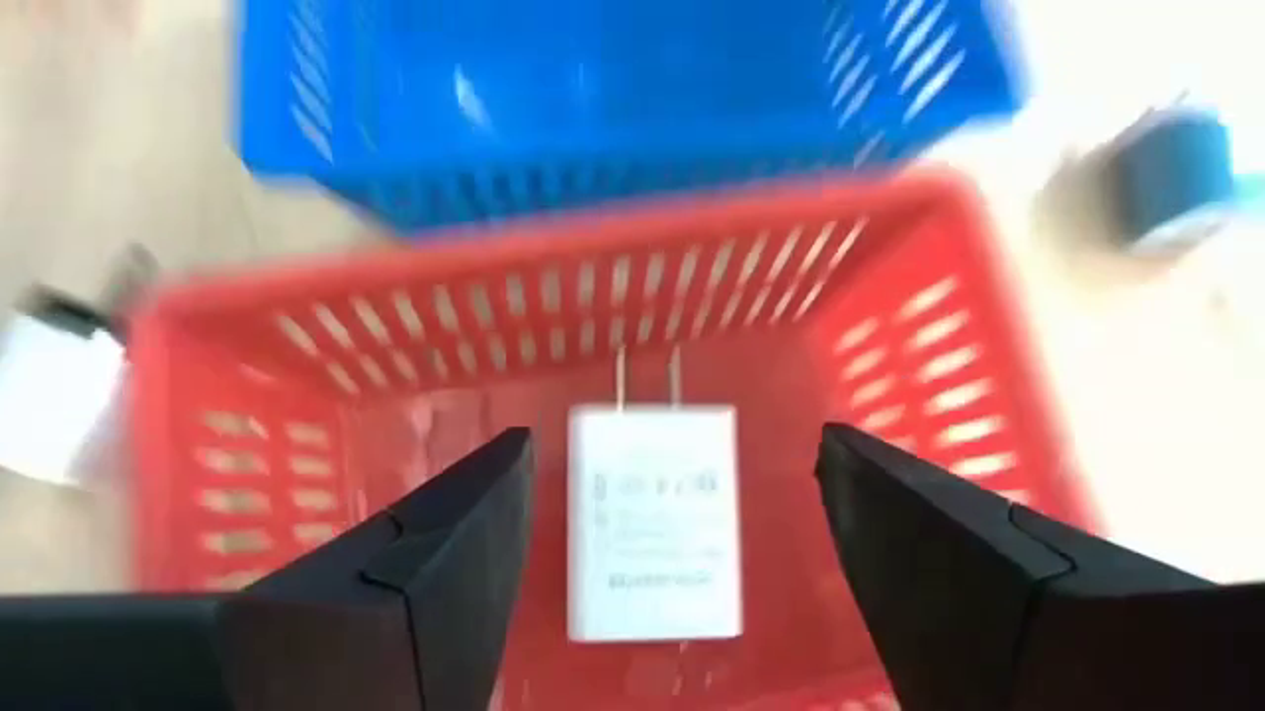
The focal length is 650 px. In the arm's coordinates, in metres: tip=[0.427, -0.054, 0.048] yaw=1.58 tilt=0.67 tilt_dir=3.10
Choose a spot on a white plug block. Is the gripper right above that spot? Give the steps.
White plug block: at (653, 476)
Spot straight below the gripper: (671, 479)
Gap right in the image ≈ -0.004 m
Gap up in the image ≈ 0.000 m
Image right, in the arm's axes = (cos(yaw), sin(yaw)) = (cos(1.58), sin(1.58)) = (-0.009, 1.000)
Image up, in the arm's axes = (-sin(yaw), cos(yaw)) = (-1.000, -0.009)
Move = gap right × image right + gap up × image up = -0.004 × (-0.009, 1.000) + 0.000 × (-1.000, -0.009) = (0.000, -0.004) m
New position = tip + move = (0.427, -0.054) + (0.000, -0.004) = (0.427, -0.058) m
Length of the move = √(0.000² + (-0.004)²) = 0.004 m
Lined up (within 0.02 m)? 0.004 < 0.02, so yes
